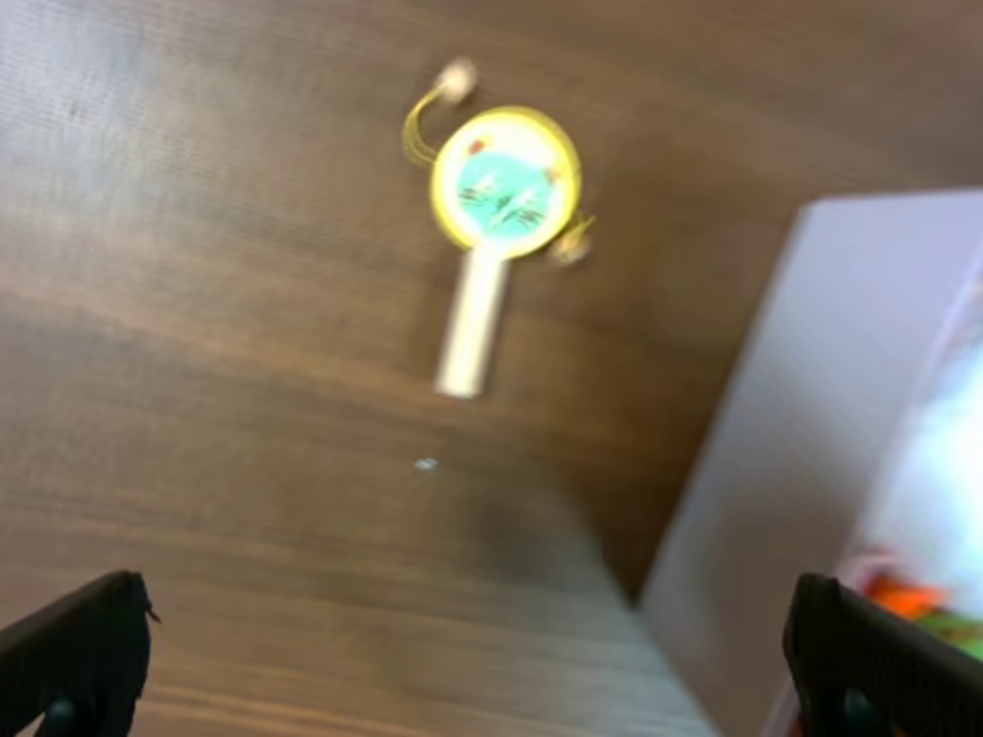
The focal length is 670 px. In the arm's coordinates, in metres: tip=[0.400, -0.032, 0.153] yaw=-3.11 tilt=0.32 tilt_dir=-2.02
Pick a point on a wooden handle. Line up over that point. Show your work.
Wooden handle: at (467, 340)
Spot straight below the gripper: (406, 382)
Gap right in the image ≈ 0.022 m
Gap up in the image ≈ 0.018 m
Image right, in the arm's axes = (cos(yaw), sin(yaw)) = (cos(-3.11), sin(-3.11)) = (-1.000, -0.032)
Image up, in the arm's axes = (-sin(yaw), cos(yaw)) = (0.032, -1.000)
Move = gap right × image right + gap up × image up = 0.022 × (-1.000, -0.032) + 0.018 × (0.032, -1.000) = (-0.021, -0.019) m
Goal = tip + move = (0.400, -0.032) + (-0.021, -0.019) = (0.379, -0.051) m
Length of the move = √((-0.021)² + (-0.019)²) = 0.028 m
Lined up to begin with (within 0.02 m)? 0.028 ≥ 0.02, so no
